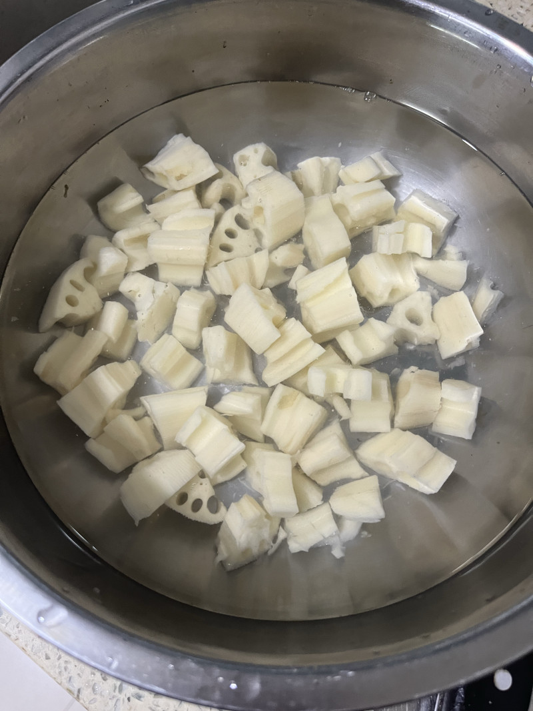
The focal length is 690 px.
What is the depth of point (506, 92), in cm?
32.6
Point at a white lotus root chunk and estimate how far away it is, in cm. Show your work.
Location: (406, 460)
Opposite edges: (360, 444), (449, 474)
Size in the image = sqrt((449 - 360)**2 + (474 - 444)**2) = 94 px
Actual size ~ 4.4 cm
Depth = focal length * actual size / size in the image = 690 * 4.4 / 94 = 32.3 cm
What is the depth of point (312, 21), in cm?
33.5
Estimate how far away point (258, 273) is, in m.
0.352
